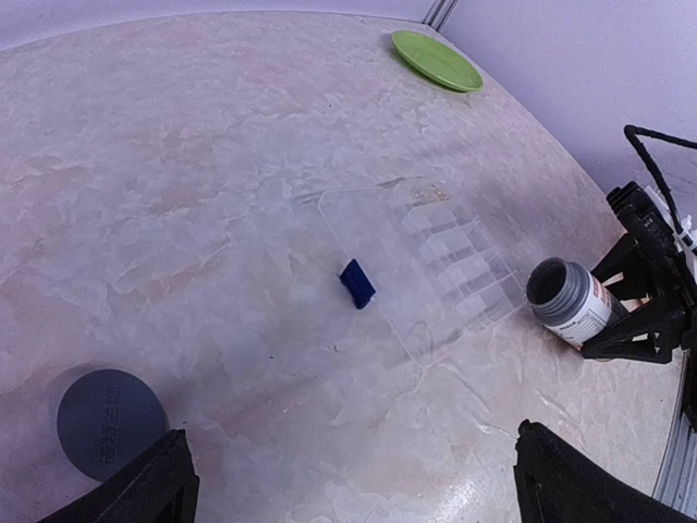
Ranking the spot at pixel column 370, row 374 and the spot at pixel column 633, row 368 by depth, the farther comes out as the spot at pixel column 633, row 368.
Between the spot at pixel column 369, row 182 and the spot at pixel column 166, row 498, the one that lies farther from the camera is the spot at pixel column 369, row 182.
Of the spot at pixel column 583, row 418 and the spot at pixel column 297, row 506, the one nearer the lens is the spot at pixel column 297, row 506.
